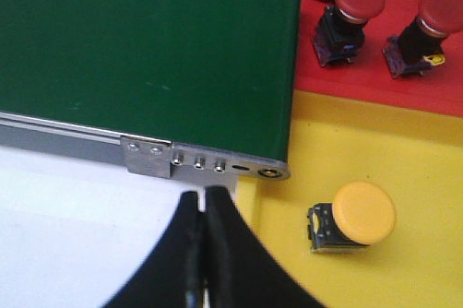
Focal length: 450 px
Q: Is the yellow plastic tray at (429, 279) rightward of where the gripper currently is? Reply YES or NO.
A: YES
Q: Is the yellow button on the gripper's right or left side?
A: right
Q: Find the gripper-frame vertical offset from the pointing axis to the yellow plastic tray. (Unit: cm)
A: 16.7 cm down
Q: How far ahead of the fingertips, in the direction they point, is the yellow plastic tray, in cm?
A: 16.9 cm
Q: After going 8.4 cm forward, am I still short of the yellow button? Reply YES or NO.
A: YES
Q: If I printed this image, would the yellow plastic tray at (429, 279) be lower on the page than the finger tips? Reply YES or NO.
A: YES
